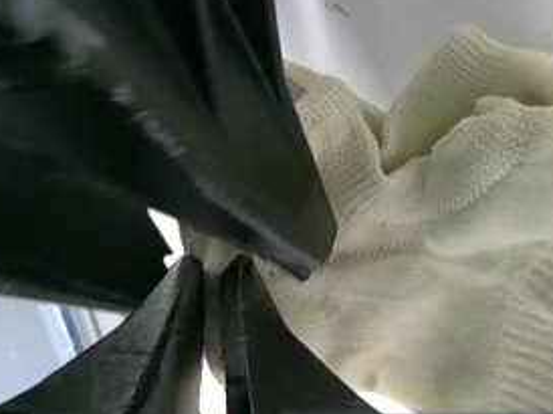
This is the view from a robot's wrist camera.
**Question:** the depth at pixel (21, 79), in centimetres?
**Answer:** 6.2 centimetres

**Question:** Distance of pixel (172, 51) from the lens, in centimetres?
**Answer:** 9.3 centimetres

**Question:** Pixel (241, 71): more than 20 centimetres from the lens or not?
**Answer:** no

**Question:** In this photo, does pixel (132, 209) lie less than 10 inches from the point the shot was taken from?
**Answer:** yes

